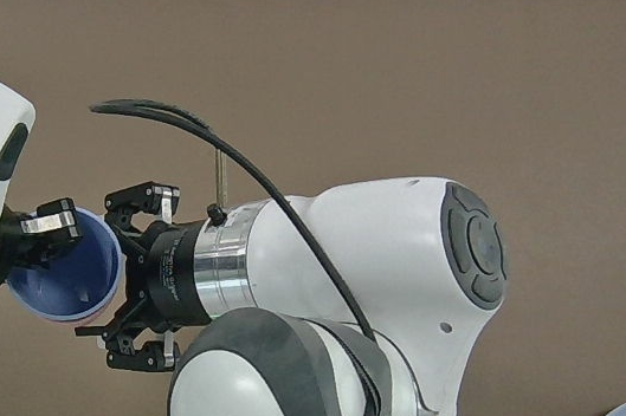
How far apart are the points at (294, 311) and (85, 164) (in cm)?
46.6
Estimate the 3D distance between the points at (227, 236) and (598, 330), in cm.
53.8
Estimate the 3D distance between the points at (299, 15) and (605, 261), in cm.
42.6
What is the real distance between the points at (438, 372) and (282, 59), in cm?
55.5
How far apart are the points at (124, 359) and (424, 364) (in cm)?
25.6
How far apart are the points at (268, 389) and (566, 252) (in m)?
0.630
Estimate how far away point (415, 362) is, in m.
0.436
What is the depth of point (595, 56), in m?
0.889
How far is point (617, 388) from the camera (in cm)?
84.8
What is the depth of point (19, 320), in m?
0.859
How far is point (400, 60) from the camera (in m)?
0.890
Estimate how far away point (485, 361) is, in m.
0.852
